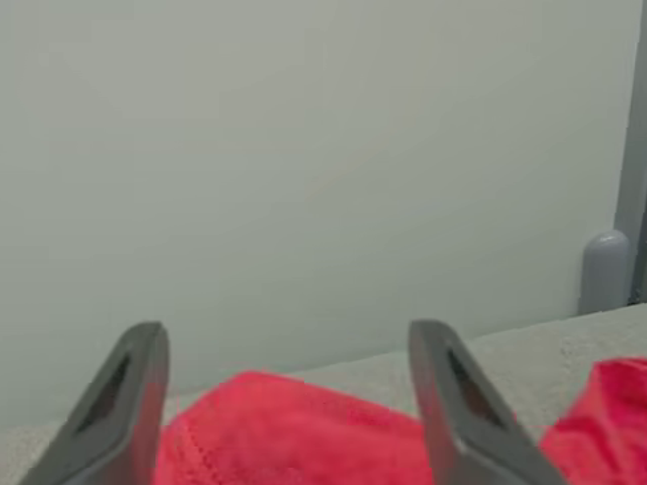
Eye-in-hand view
what depth is the point at (469, 401) at 8.9 centimeters
What distance is the point at (436, 29) from the camera at? 48.2 centimeters
Which one is deeper in the image, the point at (352, 134) or the point at (387, 304)? the point at (387, 304)
what depth is the point at (340, 112) at 49.5 centimeters
Along the viewing direction, how far away is the point at (241, 306)? 55.4 centimeters
At what distance from the camera does the point at (221, 89) appear? 47.2 centimeters
